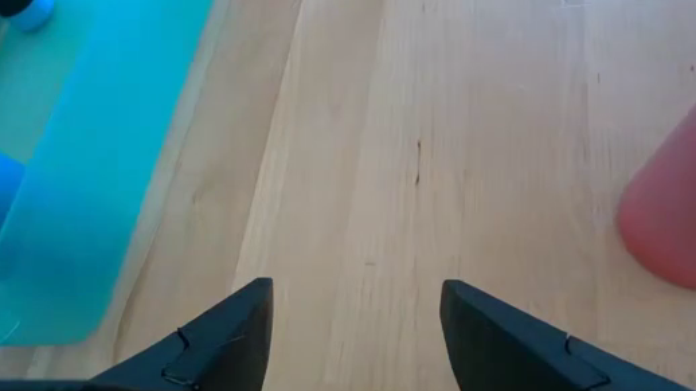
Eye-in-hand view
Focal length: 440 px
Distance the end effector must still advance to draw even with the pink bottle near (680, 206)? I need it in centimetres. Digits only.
2.2
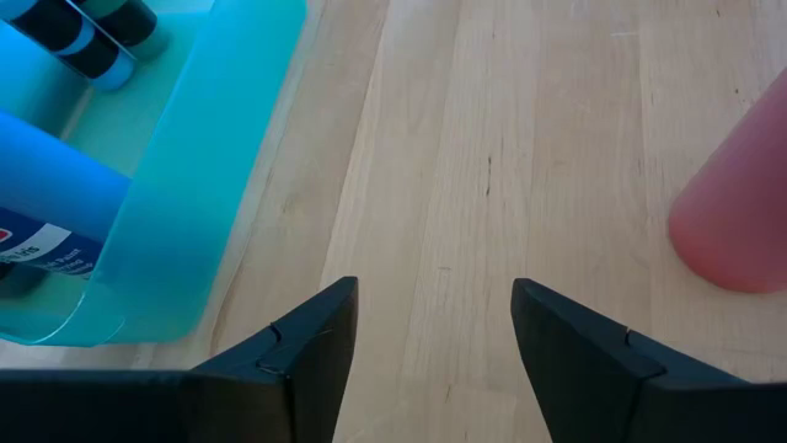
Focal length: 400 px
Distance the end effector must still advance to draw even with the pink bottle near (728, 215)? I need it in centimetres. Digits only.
2.1
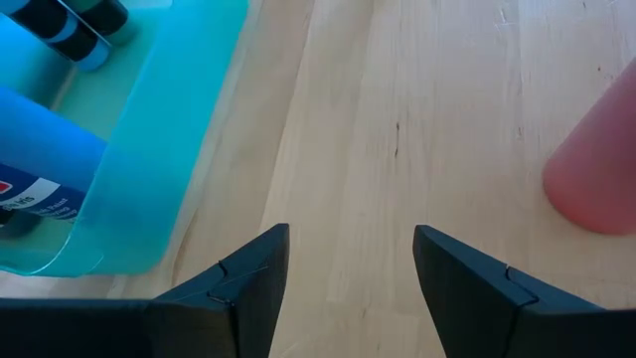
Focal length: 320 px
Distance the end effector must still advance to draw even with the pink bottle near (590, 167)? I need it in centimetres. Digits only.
2.1
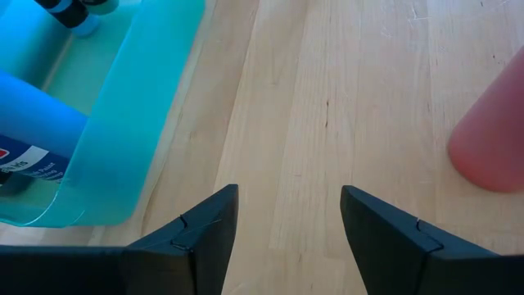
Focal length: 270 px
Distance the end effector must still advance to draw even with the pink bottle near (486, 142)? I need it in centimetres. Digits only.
2.2
